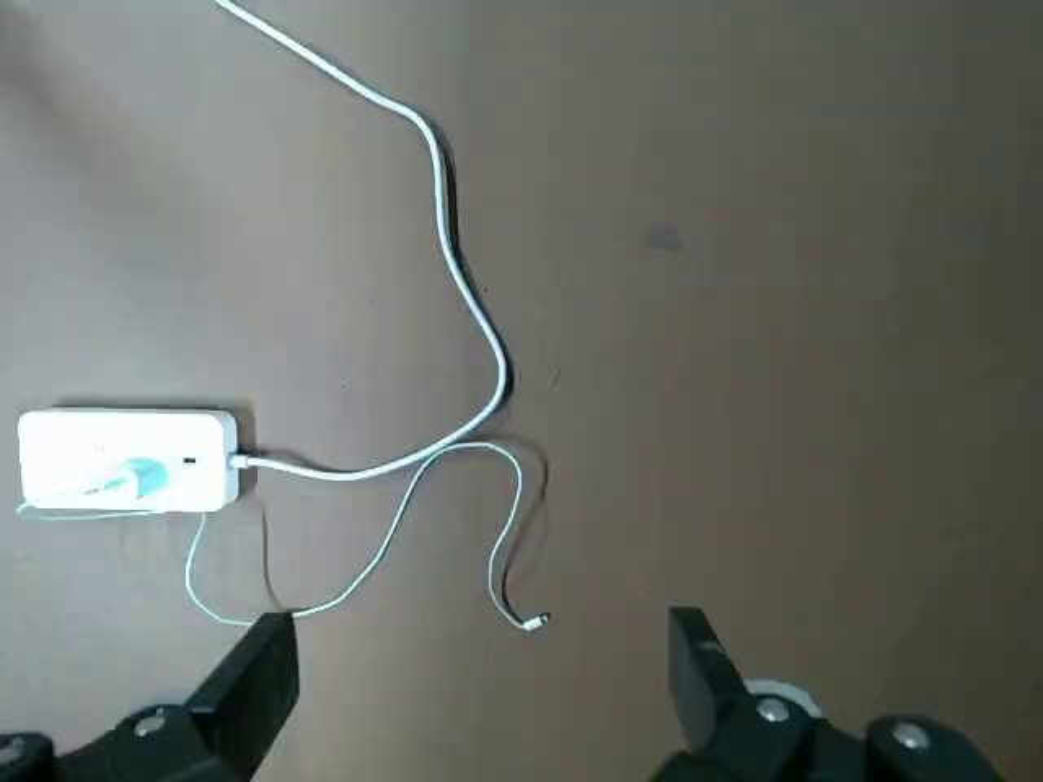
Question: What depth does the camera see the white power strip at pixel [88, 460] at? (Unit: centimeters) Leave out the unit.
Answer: 55.2

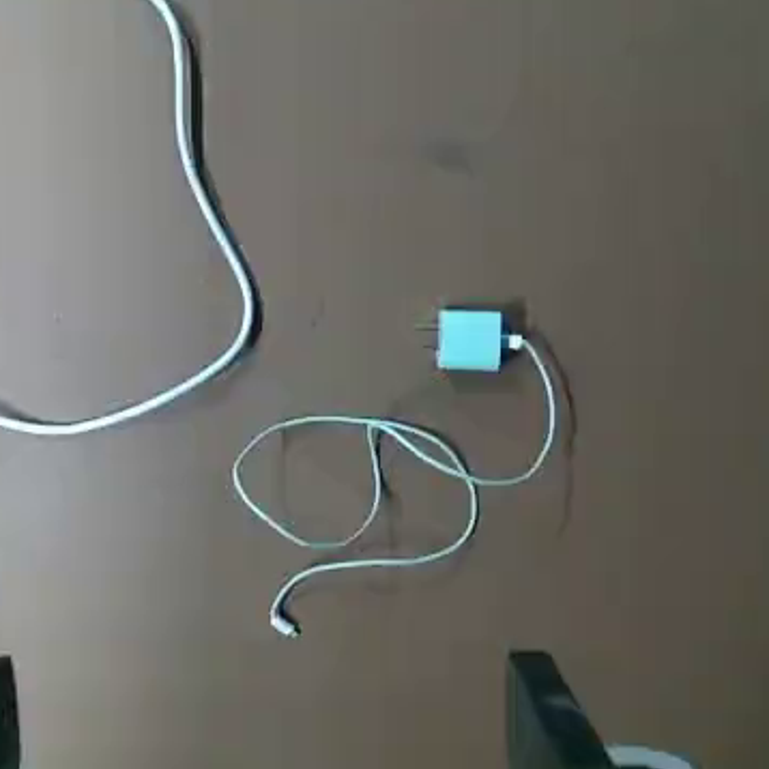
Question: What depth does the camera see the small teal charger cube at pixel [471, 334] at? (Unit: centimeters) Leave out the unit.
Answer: 59.0

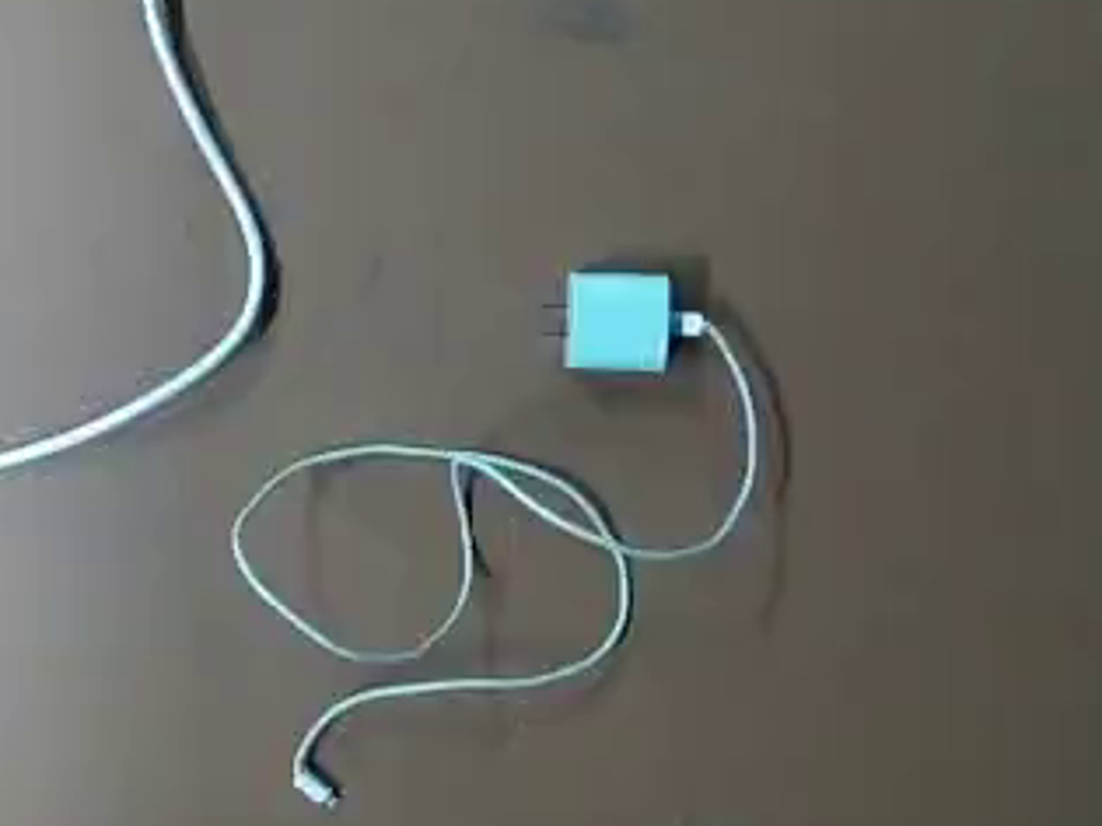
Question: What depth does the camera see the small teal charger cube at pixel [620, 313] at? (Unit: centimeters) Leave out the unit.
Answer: 58.9

